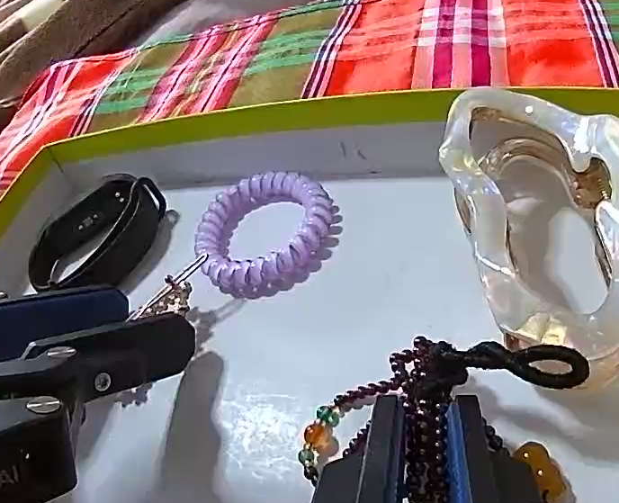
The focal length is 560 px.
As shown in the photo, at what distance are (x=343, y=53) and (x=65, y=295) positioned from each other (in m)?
0.175

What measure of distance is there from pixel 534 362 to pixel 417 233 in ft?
0.235

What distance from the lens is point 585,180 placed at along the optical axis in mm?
131

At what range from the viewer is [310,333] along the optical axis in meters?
0.162

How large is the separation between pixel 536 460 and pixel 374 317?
0.209ft

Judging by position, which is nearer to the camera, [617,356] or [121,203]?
[617,356]

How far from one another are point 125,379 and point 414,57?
0.607ft

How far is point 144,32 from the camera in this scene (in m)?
0.492

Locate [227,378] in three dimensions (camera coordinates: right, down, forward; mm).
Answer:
(-25, 37, 161)

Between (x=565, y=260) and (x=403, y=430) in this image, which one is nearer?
(x=403, y=430)

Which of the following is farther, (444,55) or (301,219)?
(444,55)

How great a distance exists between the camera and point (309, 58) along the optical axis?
26.9 cm

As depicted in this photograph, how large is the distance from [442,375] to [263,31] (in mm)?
254

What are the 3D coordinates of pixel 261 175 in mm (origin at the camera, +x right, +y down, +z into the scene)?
(-19, -30, 215)

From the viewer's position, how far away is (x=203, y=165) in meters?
0.223

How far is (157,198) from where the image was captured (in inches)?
8.74

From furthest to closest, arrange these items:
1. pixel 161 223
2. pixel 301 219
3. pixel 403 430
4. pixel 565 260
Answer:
pixel 161 223 > pixel 301 219 > pixel 565 260 > pixel 403 430

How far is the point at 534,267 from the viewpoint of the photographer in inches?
5.95

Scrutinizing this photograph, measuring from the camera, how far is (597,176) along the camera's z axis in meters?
0.128

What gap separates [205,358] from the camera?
16.9 cm

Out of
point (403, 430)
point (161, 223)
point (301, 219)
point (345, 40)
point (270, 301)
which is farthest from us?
point (345, 40)

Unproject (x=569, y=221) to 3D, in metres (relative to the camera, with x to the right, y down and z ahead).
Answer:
(0.079, -0.010, 0.157)

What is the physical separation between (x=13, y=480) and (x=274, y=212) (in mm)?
137
